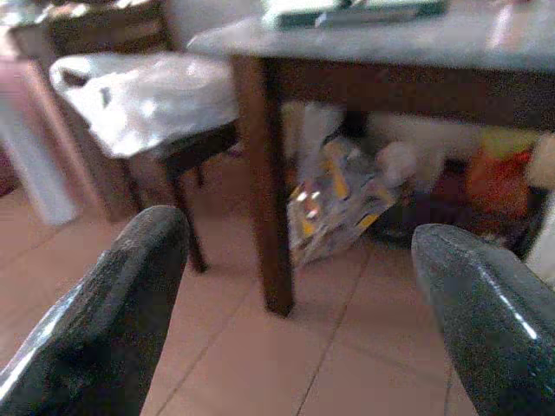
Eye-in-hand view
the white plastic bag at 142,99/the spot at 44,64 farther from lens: The spot at 44,64.
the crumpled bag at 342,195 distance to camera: 0.935 m.
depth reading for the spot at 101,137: 0.850 m.
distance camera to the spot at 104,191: 1.192 m.
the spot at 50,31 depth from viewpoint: 0.923 m.
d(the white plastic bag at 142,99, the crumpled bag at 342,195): 0.551 m.
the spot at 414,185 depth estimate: 1.048 m.
